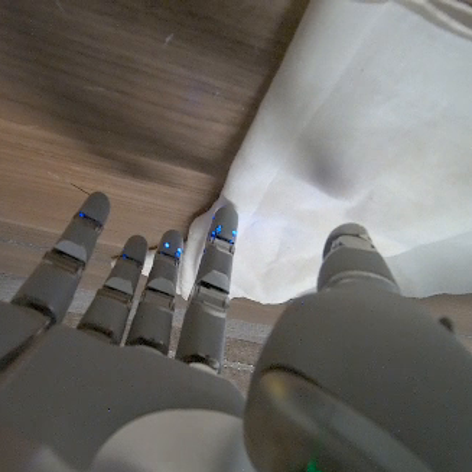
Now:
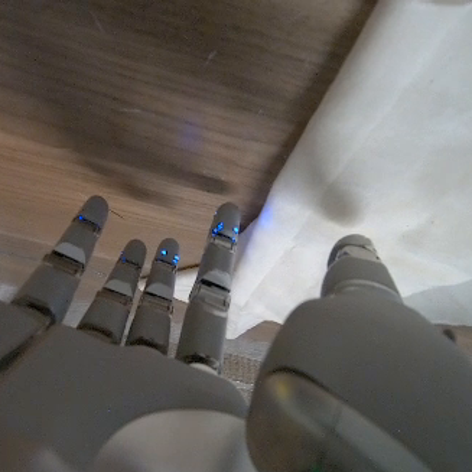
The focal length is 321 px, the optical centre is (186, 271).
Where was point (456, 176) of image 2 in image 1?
[388, 157]
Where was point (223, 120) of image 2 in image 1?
[183, 101]
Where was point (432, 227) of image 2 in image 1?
[371, 203]
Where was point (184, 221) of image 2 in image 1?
[152, 199]
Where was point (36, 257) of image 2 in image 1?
[6, 238]
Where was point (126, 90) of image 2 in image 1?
[88, 68]
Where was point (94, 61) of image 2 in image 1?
[55, 39]
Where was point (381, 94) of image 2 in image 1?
[320, 80]
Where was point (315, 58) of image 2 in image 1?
[263, 44]
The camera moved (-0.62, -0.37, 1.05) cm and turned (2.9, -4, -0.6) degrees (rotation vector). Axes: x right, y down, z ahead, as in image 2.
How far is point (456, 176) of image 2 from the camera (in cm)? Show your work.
Same point in image 1: (388, 157)
Lens distortion: small, but non-square pixels can throw off triangulation
Estimated depth ≈ 11.6 cm
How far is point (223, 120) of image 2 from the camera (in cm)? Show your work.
Same point in image 1: (183, 101)
Lens distortion: small, but non-square pixels can throw off triangulation
Estimated depth ≈ 13.8 cm
